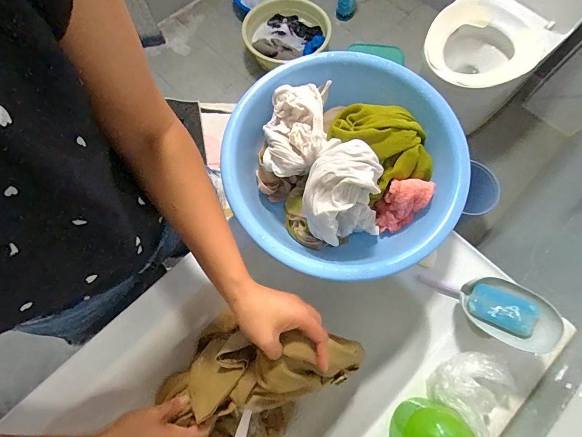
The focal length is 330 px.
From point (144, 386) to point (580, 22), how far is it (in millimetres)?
1783

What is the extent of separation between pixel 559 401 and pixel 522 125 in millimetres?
1325

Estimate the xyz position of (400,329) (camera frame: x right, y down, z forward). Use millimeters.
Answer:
(174, 177, 529)

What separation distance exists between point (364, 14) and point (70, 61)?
1.68 m

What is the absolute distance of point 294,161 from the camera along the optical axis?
465 mm

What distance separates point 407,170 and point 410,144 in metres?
0.04

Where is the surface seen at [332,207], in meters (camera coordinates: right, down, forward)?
(0.053, -0.014, 0.421)

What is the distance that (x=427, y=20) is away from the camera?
1.48m

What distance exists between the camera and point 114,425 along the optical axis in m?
0.39

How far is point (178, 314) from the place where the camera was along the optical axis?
0.51 meters

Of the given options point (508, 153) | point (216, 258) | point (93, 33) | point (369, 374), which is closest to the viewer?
point (93, 33)

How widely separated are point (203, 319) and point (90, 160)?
12.94 inches

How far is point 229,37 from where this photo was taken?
1.55m

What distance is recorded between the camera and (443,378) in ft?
1.42

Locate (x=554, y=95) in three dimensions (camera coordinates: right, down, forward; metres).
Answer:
(1.007, -0.471, 1.270)

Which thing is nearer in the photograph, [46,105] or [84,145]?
[46,105]

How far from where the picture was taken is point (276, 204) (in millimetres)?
549

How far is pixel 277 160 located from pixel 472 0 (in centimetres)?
105.5

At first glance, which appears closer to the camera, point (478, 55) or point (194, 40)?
point (478, 55)

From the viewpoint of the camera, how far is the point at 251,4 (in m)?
1.53

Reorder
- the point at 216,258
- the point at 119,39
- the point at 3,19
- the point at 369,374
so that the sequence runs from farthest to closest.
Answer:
the point at 369,374 > the point at 216,258 > the point at 119,39 > the point at 3,19

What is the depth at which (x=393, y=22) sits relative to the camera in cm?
156.4
